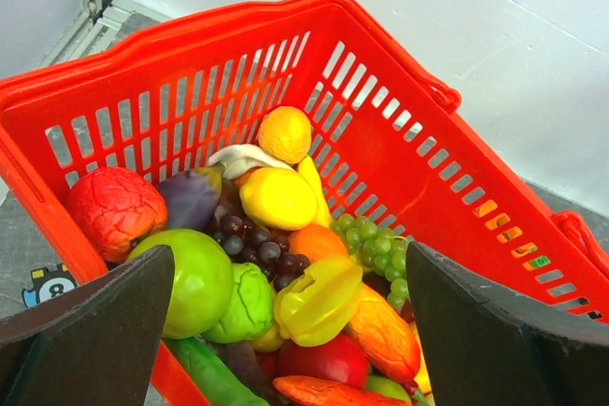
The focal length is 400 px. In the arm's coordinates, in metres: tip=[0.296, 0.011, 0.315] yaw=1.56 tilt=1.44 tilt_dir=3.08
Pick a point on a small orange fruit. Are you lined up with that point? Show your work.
Small orange fruit: at (315, 241)
Spot straight below the gripper: (203, 349)
Error right in the image ≈ 0.111 m
Error up in the image ≈ 0.124 m
Image right, in the arm's axes = (cos(yaw), sin(yaw)) = (cos(1.56), sin(1.56)) = (0.011, 1.000)
Image up, in the arm's axes = (-sin(yaw), cos(yaw)) = (-1.000, 0.011)
Move = error right · image right + error up · image up = 0.111 · (0.011, 1.000) + 0.124 · (-1.000, 0.011) = (-0.123, 0.112) m
Target = tip + move = (0.296, 0.011) + (-0.123, 0.112) = (0.173, 0.123) m
Length of the move = √((-0.123)² + 0.112²) = 0.166 m
Lined up (within 0.02 m)? 0.166 ≥ 0.02, so no
